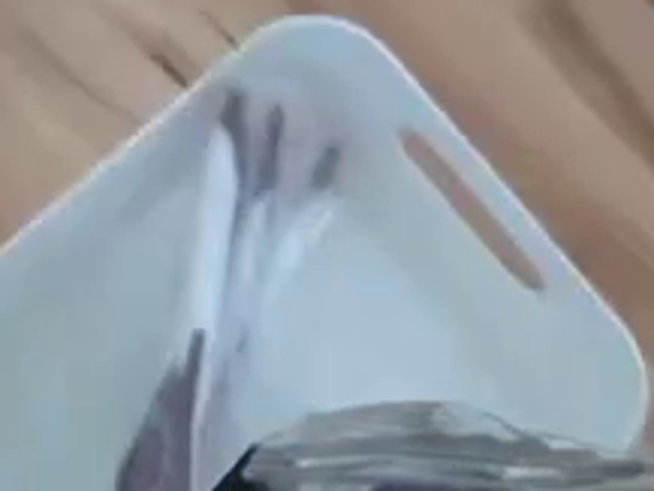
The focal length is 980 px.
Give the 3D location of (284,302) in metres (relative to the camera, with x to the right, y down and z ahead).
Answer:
(-0.014, 0.019, 0.313)

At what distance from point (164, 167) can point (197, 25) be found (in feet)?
0.165

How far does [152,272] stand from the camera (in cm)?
30.8

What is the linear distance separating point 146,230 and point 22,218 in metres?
0.039

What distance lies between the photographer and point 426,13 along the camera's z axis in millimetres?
341

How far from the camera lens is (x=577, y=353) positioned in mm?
326

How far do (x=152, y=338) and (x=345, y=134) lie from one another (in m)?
0.091

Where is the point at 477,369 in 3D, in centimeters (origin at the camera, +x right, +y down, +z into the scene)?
(4.8, 4.1, 32.2)

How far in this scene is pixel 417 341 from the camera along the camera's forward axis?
320mm

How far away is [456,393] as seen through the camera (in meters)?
0.319

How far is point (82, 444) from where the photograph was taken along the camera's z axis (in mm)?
298

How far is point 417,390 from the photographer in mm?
318

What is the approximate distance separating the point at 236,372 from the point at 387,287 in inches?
2.21

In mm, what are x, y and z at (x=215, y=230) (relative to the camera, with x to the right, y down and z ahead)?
(-36, -4, 311)

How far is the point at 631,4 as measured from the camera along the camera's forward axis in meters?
0.356

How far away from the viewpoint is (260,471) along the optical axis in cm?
9.7

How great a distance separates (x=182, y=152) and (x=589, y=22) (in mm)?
149
